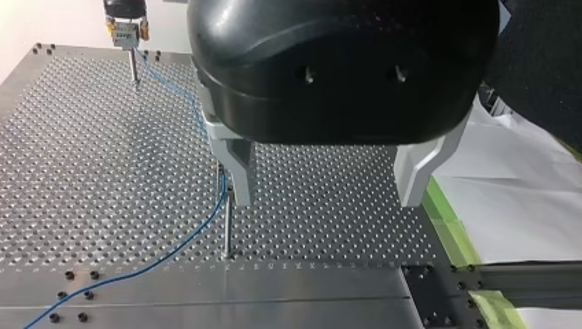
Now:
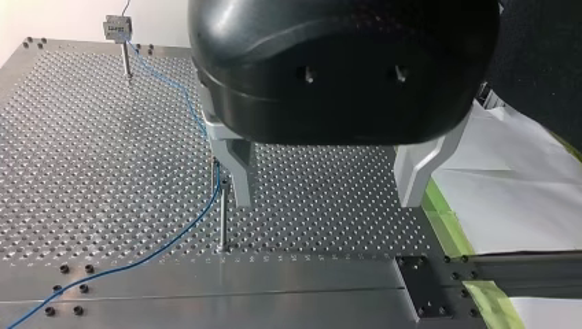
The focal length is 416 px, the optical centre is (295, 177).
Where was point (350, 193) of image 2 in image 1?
[355, 200]
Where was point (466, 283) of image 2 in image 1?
[472, 293]
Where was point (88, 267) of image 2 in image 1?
[93, 274]
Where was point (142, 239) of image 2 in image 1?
[146, 245]
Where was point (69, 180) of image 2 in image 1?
[75, 185]
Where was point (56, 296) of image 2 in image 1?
[62, 303]
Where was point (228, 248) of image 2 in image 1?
[233, 256]
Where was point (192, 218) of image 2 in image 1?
[197, 225]
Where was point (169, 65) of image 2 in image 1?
[176, 71]
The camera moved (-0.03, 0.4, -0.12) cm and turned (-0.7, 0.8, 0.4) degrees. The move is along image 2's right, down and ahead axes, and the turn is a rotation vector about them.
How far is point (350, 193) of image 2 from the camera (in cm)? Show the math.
Match in image 1: (355, 200)
Lens distortion: small
Without the rotation = (355, 200) rotated by (0.7, -0.8, -0.4) degrees = (349, 194)
Disparity in x = 349 - 350 = -1 px, too small to triangulate
Depth ≈ 71.2 cm
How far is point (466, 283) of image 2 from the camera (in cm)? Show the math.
Match in image 1: (472, 293)
Lens distortion: small
Without the rotation = (472, 293) rotated by (0.7, -0.8, -0.4) degrees = (465, 286)
Disparity in y = 286 - 283 = 3 px, too small to triangulate
Depth ≈ 59.5 cm
